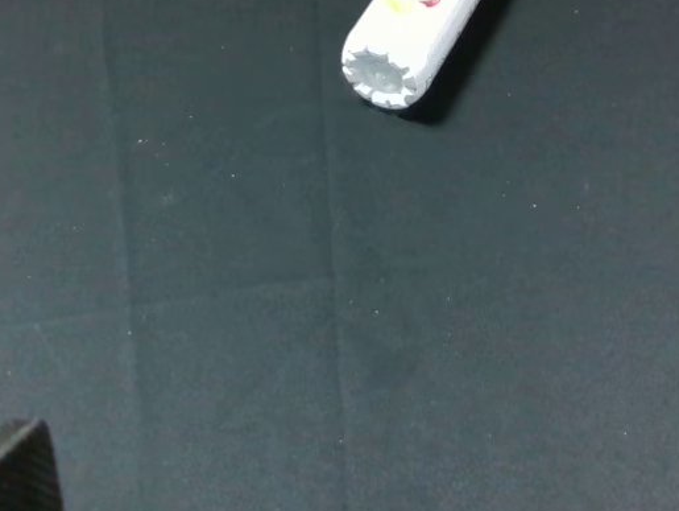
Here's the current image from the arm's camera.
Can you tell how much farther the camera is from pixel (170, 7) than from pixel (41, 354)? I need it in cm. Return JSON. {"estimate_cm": 10.9}
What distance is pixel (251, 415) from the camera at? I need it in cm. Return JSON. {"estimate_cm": 34.5}
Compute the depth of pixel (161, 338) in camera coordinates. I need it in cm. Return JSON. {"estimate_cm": 36.7}
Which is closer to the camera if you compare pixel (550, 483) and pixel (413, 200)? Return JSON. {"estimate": "pixel (550, 483)"}
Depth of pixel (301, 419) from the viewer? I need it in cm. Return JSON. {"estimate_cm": 34.3}
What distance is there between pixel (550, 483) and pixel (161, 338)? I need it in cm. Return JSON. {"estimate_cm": 18.1}
